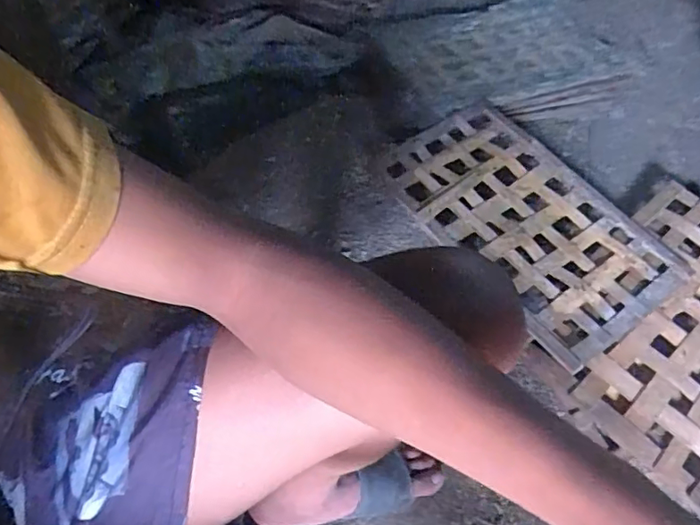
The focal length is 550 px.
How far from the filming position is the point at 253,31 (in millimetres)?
1238

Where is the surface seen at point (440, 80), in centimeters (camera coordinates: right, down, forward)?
(20.0, -39.9, 121.3)

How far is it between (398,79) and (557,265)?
554mm

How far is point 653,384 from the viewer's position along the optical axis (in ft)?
2.652

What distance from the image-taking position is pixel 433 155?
106.9 centimetres

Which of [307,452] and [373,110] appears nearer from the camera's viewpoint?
[307,452]

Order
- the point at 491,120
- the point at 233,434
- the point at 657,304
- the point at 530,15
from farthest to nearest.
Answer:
the point at 530,15, the point at 491,120, the point at 657,304, the point at 233,434

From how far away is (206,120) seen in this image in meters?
1.118

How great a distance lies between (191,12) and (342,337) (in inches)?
46.56

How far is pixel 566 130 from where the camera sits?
1185 mm

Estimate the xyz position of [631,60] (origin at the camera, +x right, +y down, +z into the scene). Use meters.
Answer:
(0.666, -0.478, 1.280)

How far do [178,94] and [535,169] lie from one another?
718 mm

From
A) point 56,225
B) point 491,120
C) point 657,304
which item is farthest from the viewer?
point 491,120

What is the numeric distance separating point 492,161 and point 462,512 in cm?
63.2

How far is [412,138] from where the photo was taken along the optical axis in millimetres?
1099

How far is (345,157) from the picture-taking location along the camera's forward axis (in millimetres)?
1124

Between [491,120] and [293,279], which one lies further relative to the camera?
[491,120]

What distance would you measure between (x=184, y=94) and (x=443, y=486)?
0.876m

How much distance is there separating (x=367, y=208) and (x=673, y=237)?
1.828 ft

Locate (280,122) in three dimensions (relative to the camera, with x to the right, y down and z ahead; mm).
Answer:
(-153, -313, 1253)

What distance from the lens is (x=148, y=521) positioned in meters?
0.359

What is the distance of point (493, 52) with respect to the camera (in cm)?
126.3

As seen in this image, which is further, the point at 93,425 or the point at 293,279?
the point at 93,425
